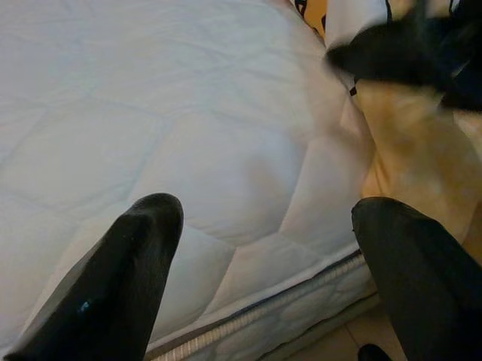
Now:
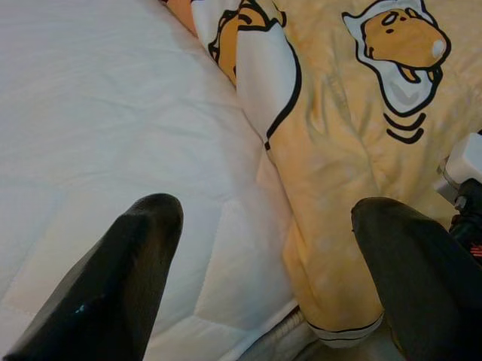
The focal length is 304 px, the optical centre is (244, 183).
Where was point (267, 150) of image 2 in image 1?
[352, 95]
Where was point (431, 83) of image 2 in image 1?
out of view
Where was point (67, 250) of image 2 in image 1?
[174, 166]
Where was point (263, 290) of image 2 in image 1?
[340, 221]
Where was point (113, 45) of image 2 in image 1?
out of view
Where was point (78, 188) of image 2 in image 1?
[180, 117]
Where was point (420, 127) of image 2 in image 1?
out of view
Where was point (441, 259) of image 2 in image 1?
on the gripper
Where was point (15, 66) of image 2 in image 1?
[117, 15]
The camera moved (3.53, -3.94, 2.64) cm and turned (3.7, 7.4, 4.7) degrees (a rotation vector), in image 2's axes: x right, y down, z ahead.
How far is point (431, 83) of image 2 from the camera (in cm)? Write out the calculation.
Same point in image 1: out of view, so can't triangulate
Depth by eye ≈ 30.8 cm
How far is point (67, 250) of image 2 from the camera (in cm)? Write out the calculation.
Same point in image 1: (174, 166)
Lens distortion: small
With the camera's turn undone = (174, 166) rotated by (-3.7, -7.4, -4.7) degrees = (131, 193)
Disparity in x = 131 − 67 = 64 px
Pixels from centre = 131 − 244 = -113 px
Depth = (focal length × move right − pixels from centre × move ahead) / disparity = (304 × 3.53 − (-113) × 2.64) / 64 = (1073.12 − (-298.32)) / 64 = 1371.44 / 64 = 21.4 cm
